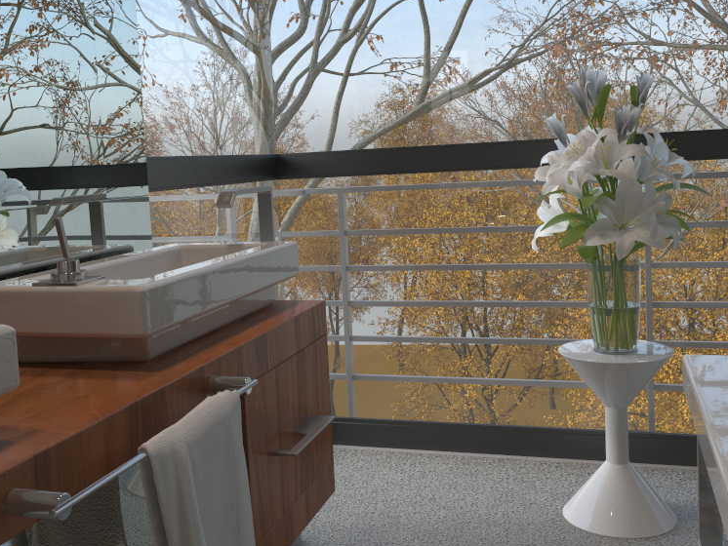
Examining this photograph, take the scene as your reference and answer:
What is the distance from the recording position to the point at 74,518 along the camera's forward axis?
120cm

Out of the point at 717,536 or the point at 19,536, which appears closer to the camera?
the point at 19,536

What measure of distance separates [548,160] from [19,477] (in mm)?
1763

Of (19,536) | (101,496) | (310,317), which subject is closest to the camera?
(19,536)

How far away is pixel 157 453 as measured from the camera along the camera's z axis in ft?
3.84

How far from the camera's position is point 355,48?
15347 millimetres

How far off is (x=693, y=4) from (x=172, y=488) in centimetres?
1401

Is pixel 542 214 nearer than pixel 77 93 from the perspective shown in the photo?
No

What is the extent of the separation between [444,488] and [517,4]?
3.06 metres

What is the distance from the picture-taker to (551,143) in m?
2.87

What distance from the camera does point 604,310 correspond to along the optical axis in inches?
94.5

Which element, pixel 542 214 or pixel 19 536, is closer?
pixel 19 536

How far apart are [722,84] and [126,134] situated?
10.9 feet

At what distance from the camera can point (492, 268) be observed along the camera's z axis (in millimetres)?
6829

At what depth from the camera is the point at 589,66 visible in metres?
2.35

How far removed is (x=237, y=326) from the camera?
1827 millimetres

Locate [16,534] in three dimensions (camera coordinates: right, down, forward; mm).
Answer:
(-409, 308, 1009)

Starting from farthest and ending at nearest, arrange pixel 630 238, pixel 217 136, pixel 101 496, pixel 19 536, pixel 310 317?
pixel 217 136 > pixel 630 238 > pixel 310 317 > pixel 101 496 > pixel 19 536

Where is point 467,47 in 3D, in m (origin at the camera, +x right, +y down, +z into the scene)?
(0.61, -1.32, 5.05)

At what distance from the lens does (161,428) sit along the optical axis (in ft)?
4.40

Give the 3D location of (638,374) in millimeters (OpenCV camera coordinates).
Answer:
(729, 270, 2363)

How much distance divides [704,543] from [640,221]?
0.84 metres

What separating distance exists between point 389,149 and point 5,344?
209cm
